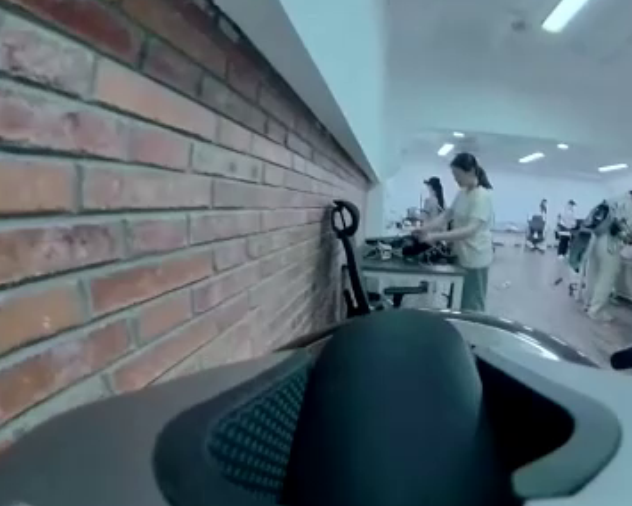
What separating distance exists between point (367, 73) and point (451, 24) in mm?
1817

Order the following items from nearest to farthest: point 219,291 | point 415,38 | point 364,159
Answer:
point 219,291
point 364,159
point 415,38

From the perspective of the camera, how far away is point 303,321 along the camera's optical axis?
3.393ft

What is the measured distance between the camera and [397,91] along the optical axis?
2600mm

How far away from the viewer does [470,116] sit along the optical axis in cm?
239.2

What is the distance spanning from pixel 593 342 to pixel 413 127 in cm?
292.6

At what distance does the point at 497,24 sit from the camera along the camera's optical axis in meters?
1.608

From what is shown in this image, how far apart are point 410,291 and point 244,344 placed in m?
1.183

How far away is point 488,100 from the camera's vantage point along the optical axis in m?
2.255

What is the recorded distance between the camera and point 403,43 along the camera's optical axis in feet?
7.773

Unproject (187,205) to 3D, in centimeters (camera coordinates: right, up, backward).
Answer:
(-20.5, 7.0, -42.4)

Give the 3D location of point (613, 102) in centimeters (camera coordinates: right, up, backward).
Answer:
(334.2, 170.5, -158.4)

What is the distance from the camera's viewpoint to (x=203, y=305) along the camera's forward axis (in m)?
0.484

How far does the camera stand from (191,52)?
0.347 metres

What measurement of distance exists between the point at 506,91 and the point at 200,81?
10.559 feet

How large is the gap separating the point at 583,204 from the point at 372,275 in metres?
4.659

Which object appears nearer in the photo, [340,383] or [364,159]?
[340,383]

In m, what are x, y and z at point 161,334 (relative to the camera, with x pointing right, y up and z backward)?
(-0.229, -0.120, -0.387)

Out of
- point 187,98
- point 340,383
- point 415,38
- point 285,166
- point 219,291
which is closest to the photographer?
point 340,383

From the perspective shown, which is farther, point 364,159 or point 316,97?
point 364,159

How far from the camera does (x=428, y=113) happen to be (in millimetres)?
2555

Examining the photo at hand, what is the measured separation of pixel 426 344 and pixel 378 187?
2.917 m

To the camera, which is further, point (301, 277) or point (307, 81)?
point (301, 277)
